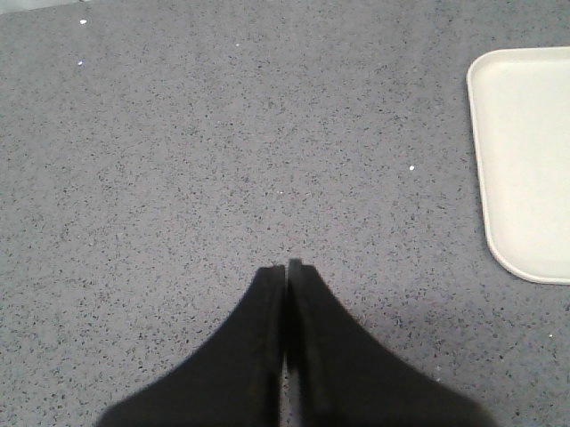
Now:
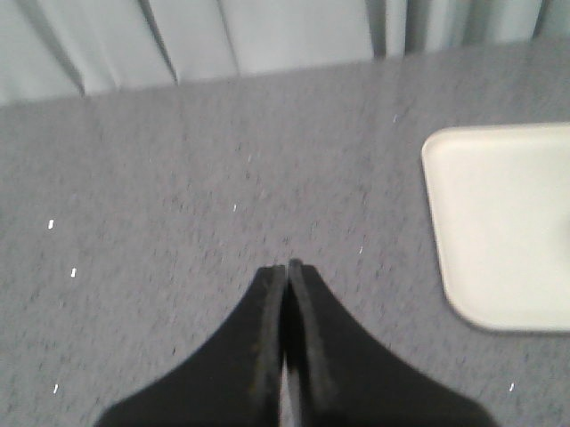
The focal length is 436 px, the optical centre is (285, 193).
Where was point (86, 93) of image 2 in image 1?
[85, 1]
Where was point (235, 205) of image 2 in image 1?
[259, 138]
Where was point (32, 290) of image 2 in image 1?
[58, 229]
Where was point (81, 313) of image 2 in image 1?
[111, 254]
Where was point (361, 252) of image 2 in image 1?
[396, 191]
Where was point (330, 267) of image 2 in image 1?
[363, 209]
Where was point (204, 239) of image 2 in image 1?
[229, 176]
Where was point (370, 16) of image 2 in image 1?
out of view
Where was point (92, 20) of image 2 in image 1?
out of view
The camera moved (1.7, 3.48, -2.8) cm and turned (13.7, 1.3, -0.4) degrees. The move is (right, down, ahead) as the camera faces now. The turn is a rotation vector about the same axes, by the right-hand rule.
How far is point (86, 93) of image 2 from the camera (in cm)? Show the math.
In image 1: (85, 1)
Lens distortion: small
Corrected for the turn = (85, 1) rotated by (-13.7, -1.3, 0.4) degrees = (89, 113)
Disparity in y = 113 - 93 = 20 px
Pixels from centre = 113 - 193 = -80 px
Depth = (focal length * move down - pixels from centre * move ahead) / disparity = (436 * 3.48 - (-80) * (-2.8)) / 20 = (1517.28 - 224) / 20 = 1293.28 / 20 = 64.7 cm
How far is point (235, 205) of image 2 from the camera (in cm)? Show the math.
In image 1: (259, 138)
Lens distortion: small
Corrected for the turn = (259, 138) rotated by (-13.7, -1.3, 0.4) degrees = (249, 243)
Disparity in y = 243 - 205 = 38 px
Pixels from centre = 243 - 193 = 50 px
Depth = (focal length * move down - pixels from centre * move ahead) / disparity = (436 * 3.48 - 50 * (-2.8)) / 38 = (1517.28 - (-140)) / 38 = 1657.28 / 38 = 43.6 cm
